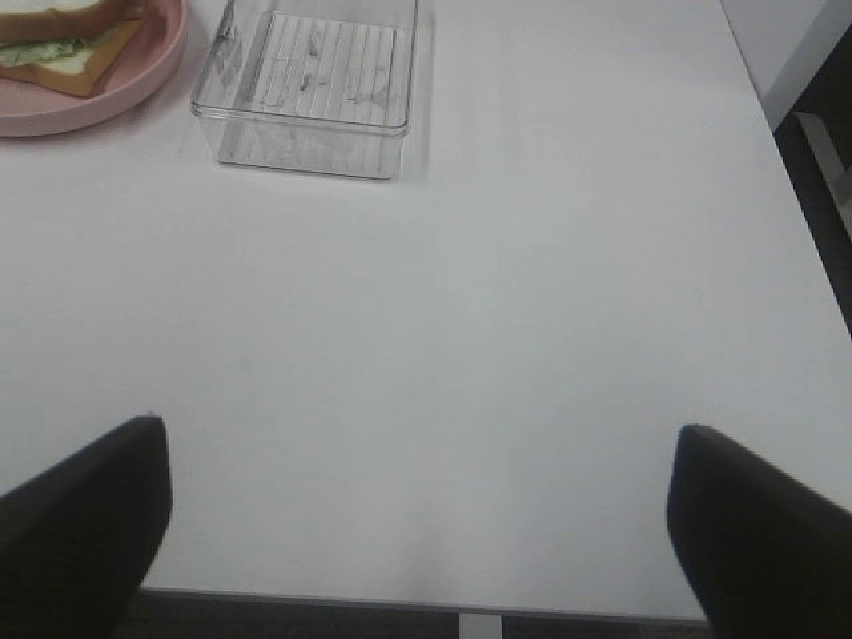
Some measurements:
Horizontally, the bread slice near (75, 73) is offset from the gripper to the left.
You point straight at the pink plate near (33, 109) after moving 25.0 centimetres to the left and 2.9 centimetres up.
The fingertips would draw level with the bread slice near (75, 73) after a forward move of 36.2 centimetres.
Moving straight along its axis, the tool tip reaches the level of the pink plate near (33, 109) after 35.9 centimetres.
